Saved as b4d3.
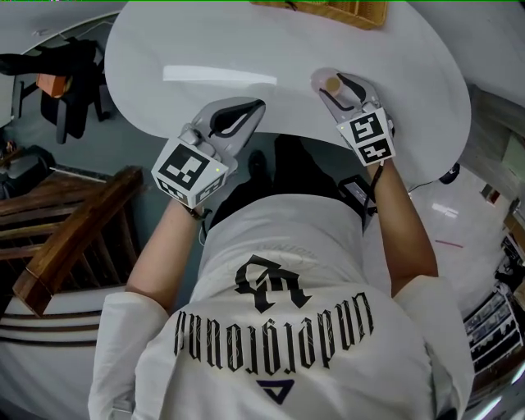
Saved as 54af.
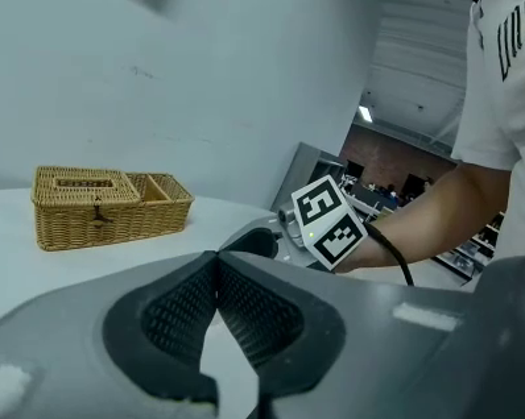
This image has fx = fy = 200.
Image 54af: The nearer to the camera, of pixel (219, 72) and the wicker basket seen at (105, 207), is the wicker basket seen at (105, 207).
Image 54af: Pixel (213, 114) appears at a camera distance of five hundred seventy-two millimetres.
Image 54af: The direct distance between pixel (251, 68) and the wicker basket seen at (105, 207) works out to six hundred thirty millimetres.
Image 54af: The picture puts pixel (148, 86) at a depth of three hundred sixty-five millimetres.
